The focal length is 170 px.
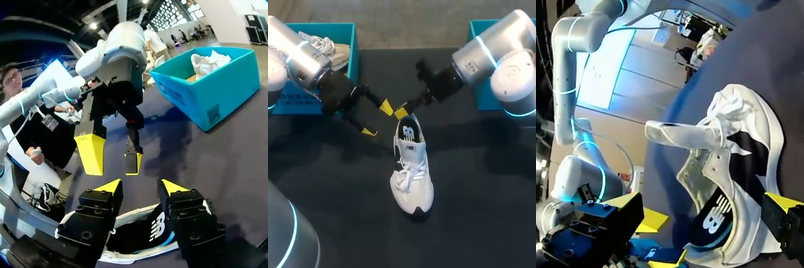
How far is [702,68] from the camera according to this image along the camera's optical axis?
0.547 metres

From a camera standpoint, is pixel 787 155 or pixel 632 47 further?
pixel 632 47

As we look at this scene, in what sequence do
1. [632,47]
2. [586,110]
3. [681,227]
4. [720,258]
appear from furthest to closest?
[632,47]
[586,110]
[681,227]
[720,258]

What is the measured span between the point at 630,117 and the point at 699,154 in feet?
7.184

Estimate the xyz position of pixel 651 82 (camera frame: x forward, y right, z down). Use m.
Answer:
(2.605, -0.312, -0.819)

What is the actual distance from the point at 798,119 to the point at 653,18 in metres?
2.887

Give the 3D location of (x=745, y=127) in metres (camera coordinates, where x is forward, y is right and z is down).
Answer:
(0.203, 0.098, -0.008)

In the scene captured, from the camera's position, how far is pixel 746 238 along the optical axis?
140mm

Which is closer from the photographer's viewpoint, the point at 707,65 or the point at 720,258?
the point at 720,258

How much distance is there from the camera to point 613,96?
2288 millimetres

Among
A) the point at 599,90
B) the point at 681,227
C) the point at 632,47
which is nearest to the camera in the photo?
the point at 681,227

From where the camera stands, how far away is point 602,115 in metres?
2.169

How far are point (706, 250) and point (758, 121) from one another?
0.174 metres

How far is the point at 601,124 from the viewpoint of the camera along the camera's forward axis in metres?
2.144

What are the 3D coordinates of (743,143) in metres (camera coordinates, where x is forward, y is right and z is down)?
(0.188, 0.088, 0.012)

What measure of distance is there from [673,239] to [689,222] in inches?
5.01

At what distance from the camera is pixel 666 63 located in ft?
9.134

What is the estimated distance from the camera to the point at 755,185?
0.164 m

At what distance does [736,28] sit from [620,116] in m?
2.064

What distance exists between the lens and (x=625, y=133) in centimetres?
223.0

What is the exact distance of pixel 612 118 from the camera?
87.01 inches

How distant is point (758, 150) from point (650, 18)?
288.3cm

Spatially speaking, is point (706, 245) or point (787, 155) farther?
point (787, 155)
